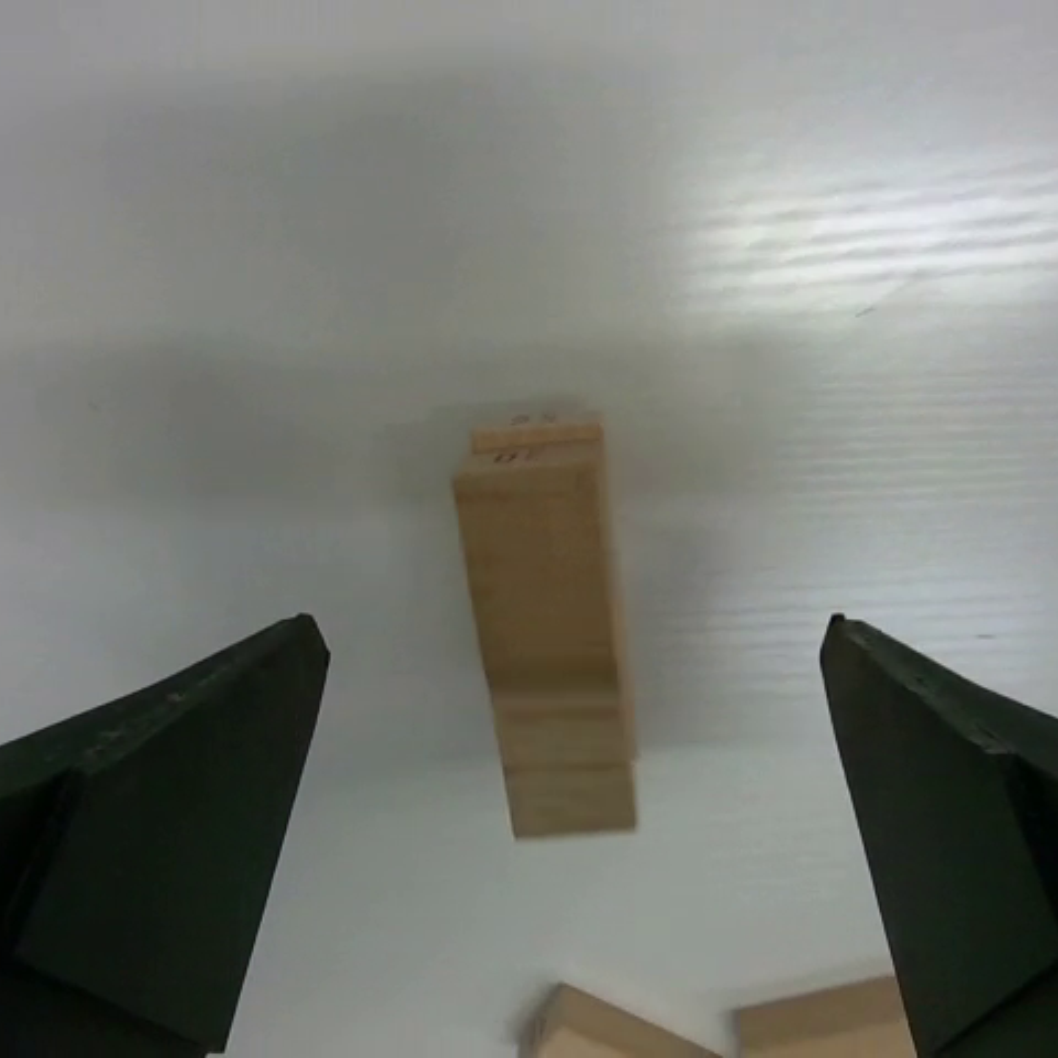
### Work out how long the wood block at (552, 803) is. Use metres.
About 0.023 m.

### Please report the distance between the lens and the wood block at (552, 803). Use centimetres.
The wood block at (552, 803) sits about 15.9 cm away.

